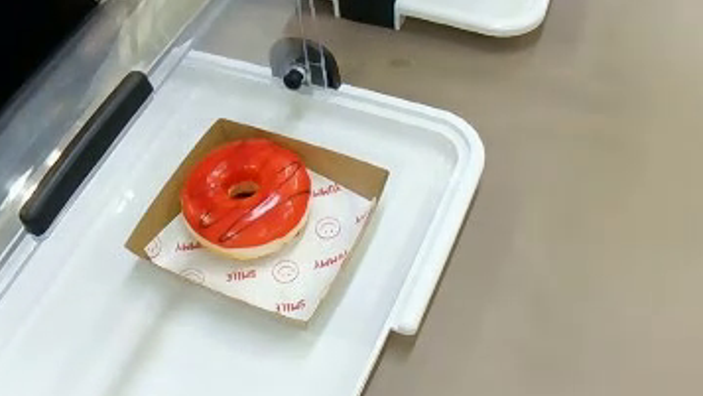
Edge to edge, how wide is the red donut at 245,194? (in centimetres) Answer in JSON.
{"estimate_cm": 9.0}
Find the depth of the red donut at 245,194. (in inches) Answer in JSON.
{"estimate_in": 19.5}
